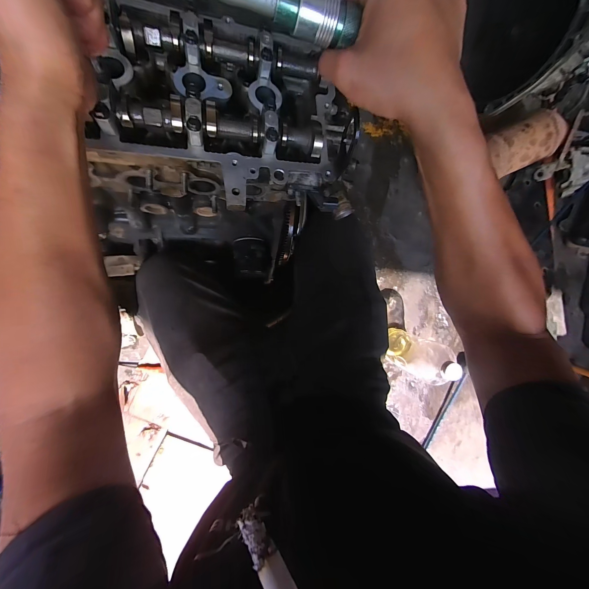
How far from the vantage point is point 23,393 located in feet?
0.623

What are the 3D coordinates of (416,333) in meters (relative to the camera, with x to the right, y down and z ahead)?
(0.416, 0.132, 0.874)

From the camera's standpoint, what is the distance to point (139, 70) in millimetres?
290

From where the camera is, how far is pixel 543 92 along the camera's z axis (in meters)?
0.883

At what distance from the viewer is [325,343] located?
1.559 ft

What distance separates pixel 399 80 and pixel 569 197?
1.101 m

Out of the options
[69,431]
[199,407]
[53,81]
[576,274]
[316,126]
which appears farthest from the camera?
[576,274]

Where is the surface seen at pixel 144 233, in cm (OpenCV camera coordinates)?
(-28.8, -11.7, 49.3)

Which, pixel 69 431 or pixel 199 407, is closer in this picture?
pixel 69 431

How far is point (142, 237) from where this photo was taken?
501 millimetres

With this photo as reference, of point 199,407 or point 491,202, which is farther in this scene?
point 199,407

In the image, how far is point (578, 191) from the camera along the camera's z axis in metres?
0.842

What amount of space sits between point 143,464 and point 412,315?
958 millimetres

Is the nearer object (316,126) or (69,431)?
(69,431)

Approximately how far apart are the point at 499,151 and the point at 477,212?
73.3 centimetres

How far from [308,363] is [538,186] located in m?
1.051

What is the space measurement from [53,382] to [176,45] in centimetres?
35.3

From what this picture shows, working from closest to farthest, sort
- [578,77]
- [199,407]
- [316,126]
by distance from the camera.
[316,126], [199,407], [578,77]

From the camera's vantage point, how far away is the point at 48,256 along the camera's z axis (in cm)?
19.0

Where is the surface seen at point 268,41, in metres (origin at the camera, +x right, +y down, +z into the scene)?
(-0.030, -0.284, 0.288)

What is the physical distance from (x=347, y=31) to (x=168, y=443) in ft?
3.172

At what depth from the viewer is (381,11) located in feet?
0.570

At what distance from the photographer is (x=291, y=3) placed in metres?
0.180
